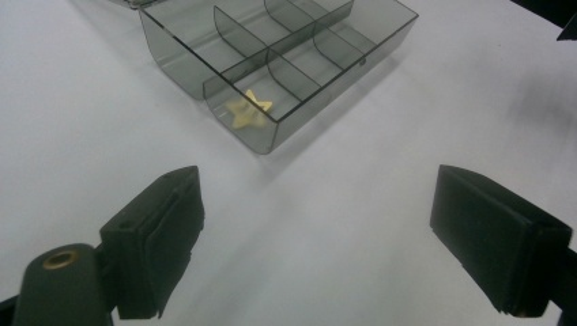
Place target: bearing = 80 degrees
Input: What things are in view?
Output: A clear grey divided tray with a yellow star in it, on a white surface, and two dark gripper jaws.
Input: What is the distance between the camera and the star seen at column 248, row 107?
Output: I'd estimate 16.5 cm.
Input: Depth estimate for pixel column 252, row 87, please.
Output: Pixel column 252, row 87 sits about 22.5 cm away.
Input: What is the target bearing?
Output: 80 degrees
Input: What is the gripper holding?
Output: Nothing
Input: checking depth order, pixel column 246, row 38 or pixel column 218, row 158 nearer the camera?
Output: Pretty sure it's pixel column 218, row 158.
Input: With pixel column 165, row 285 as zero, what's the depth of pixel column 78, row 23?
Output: Something like 15.4 cm.
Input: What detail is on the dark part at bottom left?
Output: A brass-coloured ring
